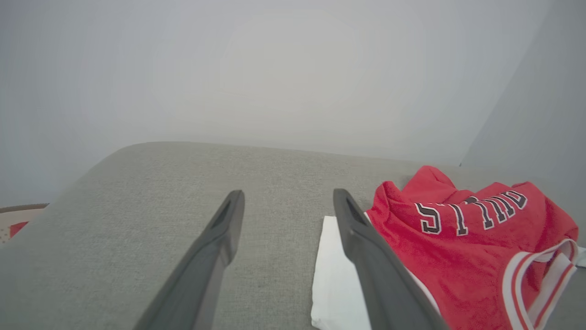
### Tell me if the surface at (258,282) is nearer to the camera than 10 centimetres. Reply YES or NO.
NO.

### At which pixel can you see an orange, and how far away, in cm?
Orange not found.

